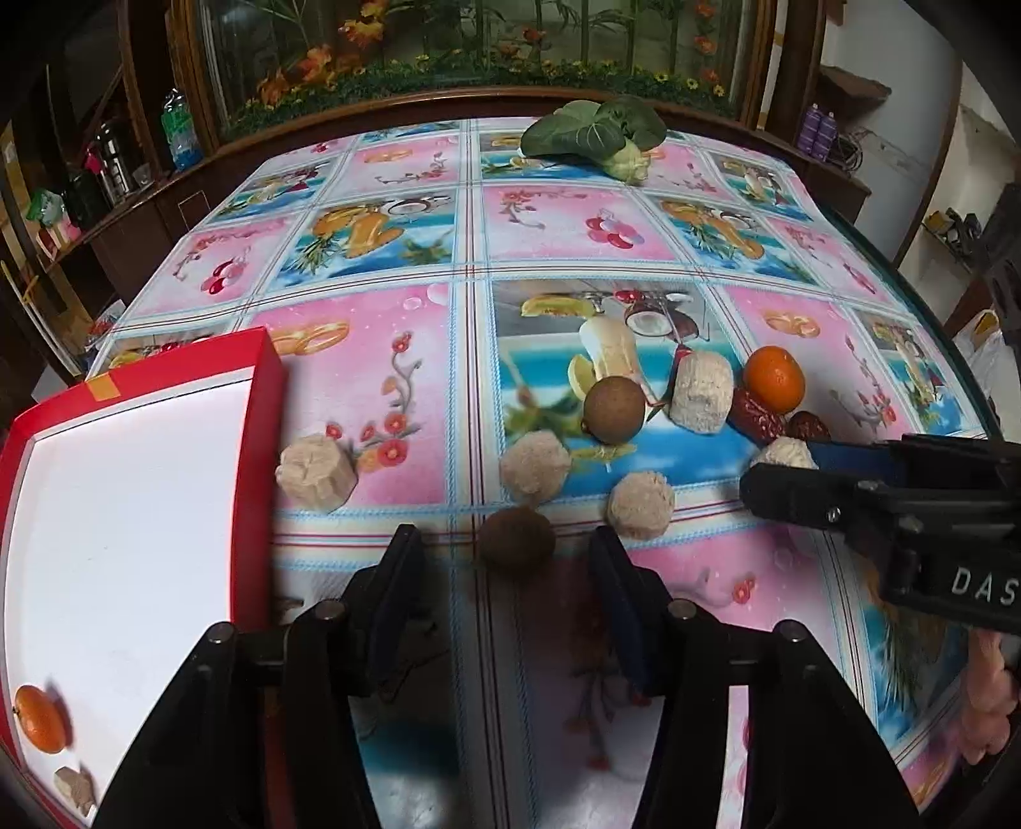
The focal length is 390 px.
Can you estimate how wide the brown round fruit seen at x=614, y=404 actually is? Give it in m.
About 0.022 m.
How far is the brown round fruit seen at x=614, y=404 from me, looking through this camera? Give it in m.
Maybe 0.130 m.
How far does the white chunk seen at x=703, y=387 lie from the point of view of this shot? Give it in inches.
Its depth is about 5.3 in.
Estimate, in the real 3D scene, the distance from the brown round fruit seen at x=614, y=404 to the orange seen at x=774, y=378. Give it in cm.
It's about 7.7 cm.
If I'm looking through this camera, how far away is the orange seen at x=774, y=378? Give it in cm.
It's about 13.7 cm away.
